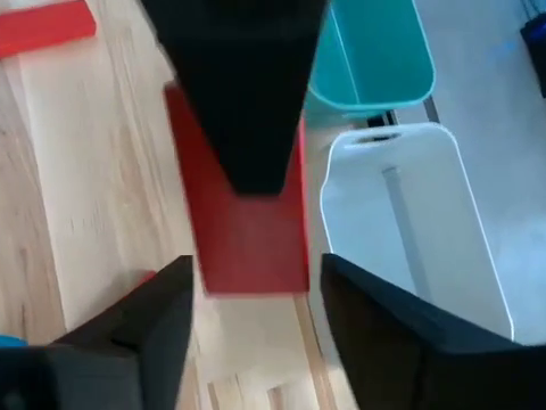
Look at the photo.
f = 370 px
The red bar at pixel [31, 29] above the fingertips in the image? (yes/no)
Yes.
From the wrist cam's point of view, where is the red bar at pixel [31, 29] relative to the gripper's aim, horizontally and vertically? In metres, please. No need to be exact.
0.15 m to the left / 0.08 m up.
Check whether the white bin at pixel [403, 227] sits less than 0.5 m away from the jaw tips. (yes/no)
Yes.
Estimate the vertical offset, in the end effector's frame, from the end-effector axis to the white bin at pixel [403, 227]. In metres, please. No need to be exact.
0.10 m down.
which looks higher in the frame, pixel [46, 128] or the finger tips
Pixel [46, 128].
